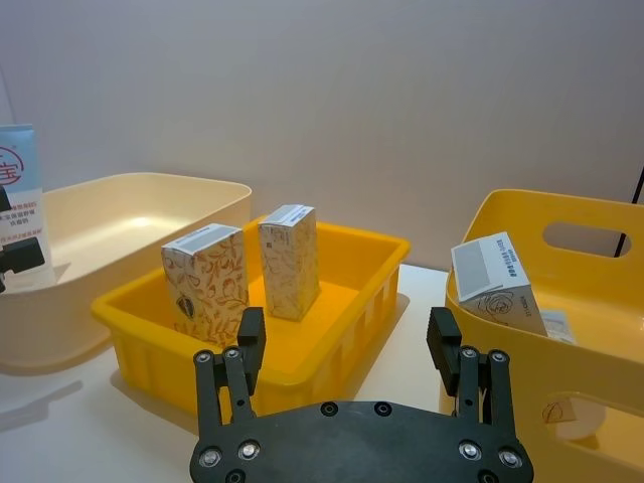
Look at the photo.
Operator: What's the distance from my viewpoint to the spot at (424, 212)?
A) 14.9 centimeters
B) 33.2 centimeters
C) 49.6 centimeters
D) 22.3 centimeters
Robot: C)
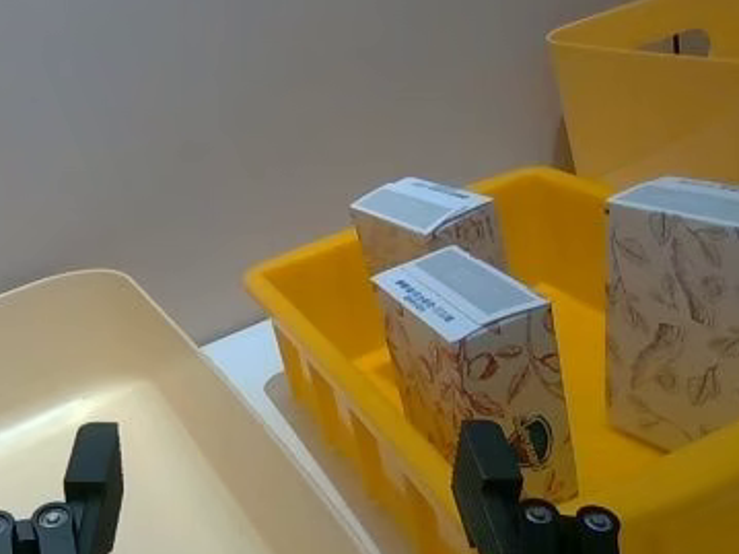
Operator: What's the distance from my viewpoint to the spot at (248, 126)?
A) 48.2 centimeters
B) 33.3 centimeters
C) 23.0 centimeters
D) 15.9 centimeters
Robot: A)
